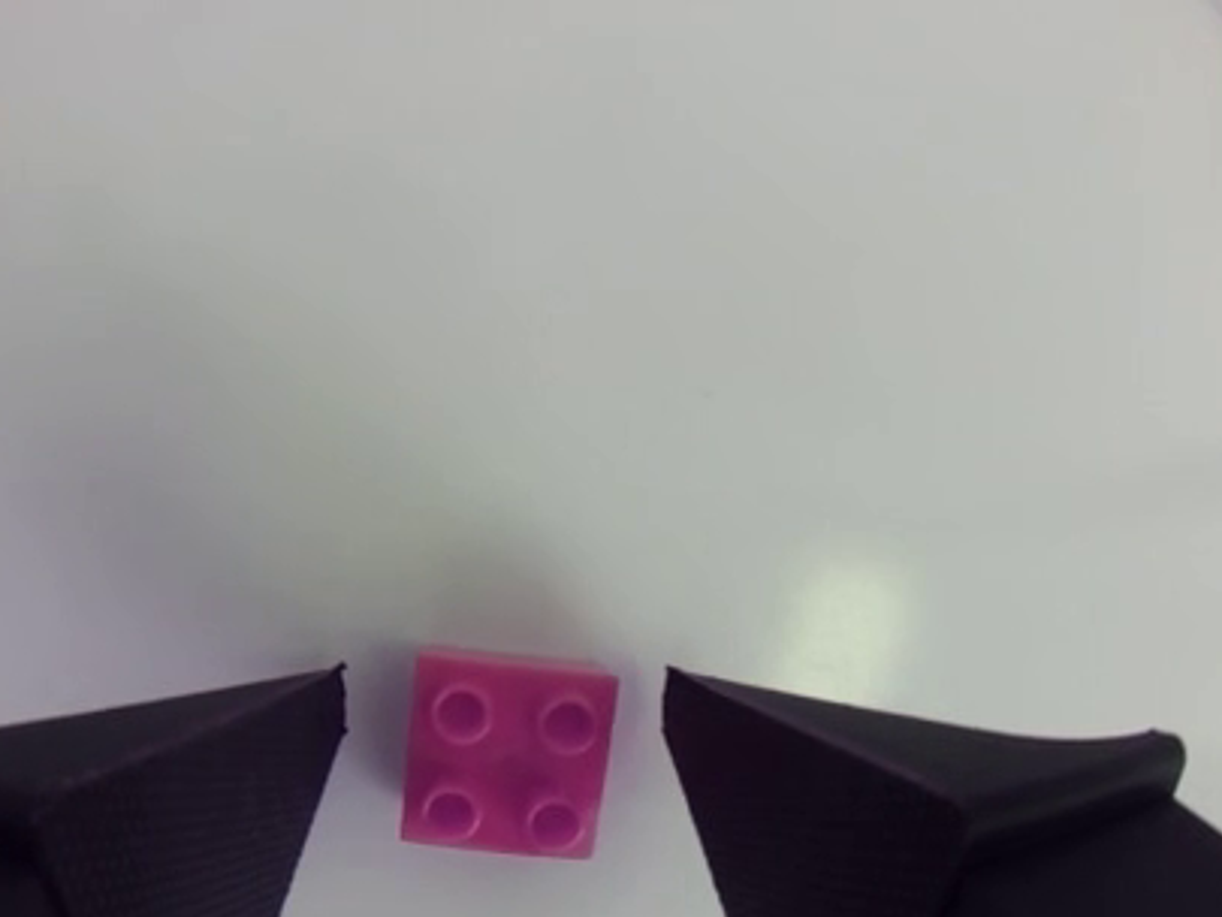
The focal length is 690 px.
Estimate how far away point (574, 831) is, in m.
0.098
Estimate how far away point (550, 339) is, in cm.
12.9
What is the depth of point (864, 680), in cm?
12.3
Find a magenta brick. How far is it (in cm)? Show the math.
Location: (511, 737)
Opposite edges: (407, 743), (605, 765)
Span in pixels = √((605 - 407)² + (765 - 743)²) = 199 px
Real span ≈ 3.1 cm
Distance = focal length × real span / span in pixels = 690 × 3.1 / 199 = 10.7 cm
